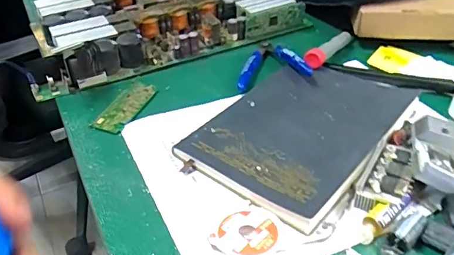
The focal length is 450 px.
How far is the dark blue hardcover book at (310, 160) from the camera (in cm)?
41.9
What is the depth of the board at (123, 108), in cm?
47.0
